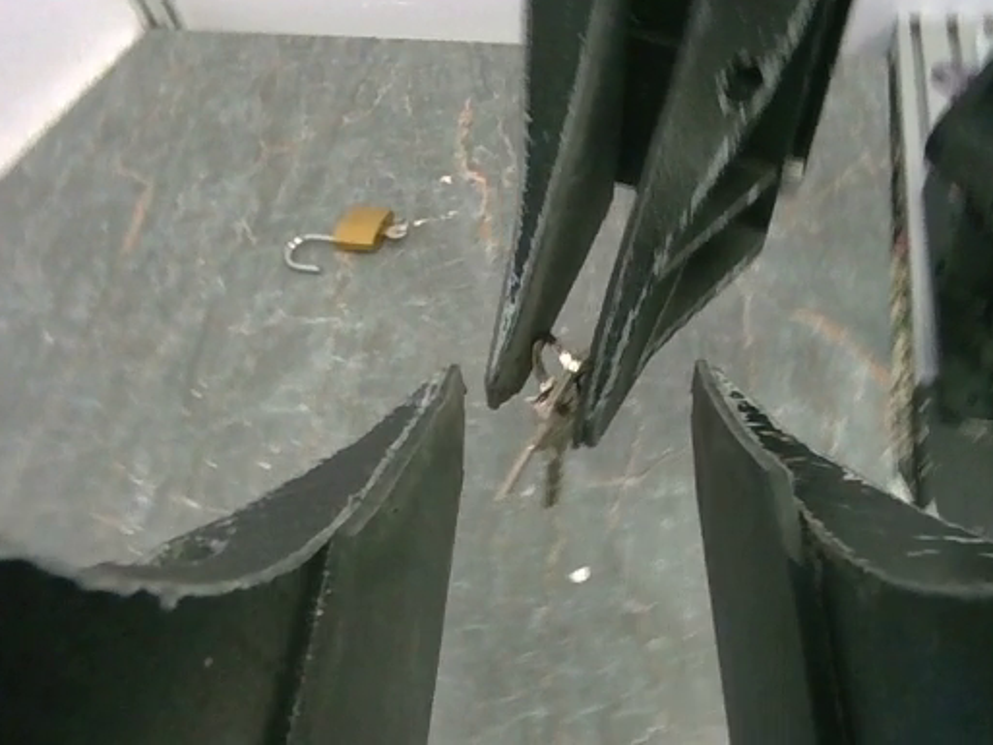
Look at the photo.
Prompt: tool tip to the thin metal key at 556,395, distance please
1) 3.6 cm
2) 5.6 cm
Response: 1

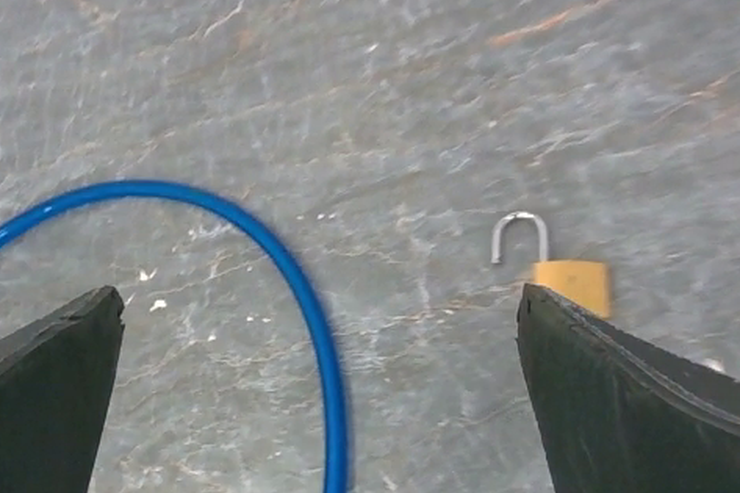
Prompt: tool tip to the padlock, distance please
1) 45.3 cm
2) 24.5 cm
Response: 2

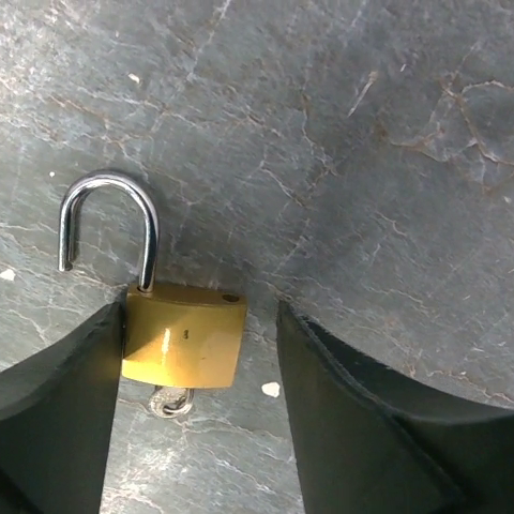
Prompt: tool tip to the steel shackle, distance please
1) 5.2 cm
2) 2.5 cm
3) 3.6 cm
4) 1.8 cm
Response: 1

